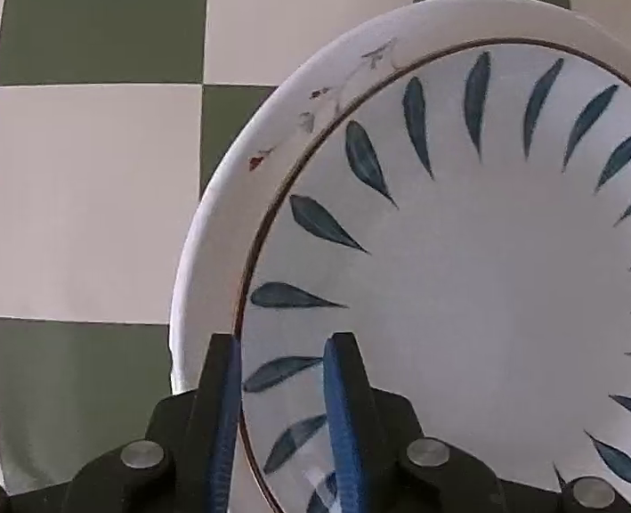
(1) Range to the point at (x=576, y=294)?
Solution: 17.5 centimetres
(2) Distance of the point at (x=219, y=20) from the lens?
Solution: 17.0 centimetres
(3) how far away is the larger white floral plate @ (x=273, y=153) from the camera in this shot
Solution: 13.5 centimetres
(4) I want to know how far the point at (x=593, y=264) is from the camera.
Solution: 17.5 centimetres
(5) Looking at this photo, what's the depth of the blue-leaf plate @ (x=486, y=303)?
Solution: 16.7 centimetres
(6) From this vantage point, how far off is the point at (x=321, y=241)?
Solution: 15.0 centimetres
